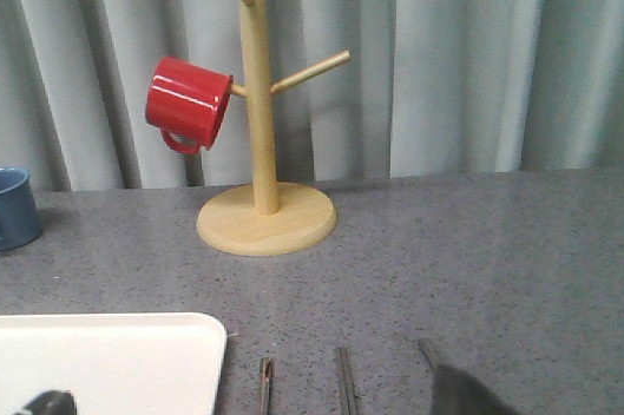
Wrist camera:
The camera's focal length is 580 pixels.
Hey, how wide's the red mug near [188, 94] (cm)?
7.1 cm
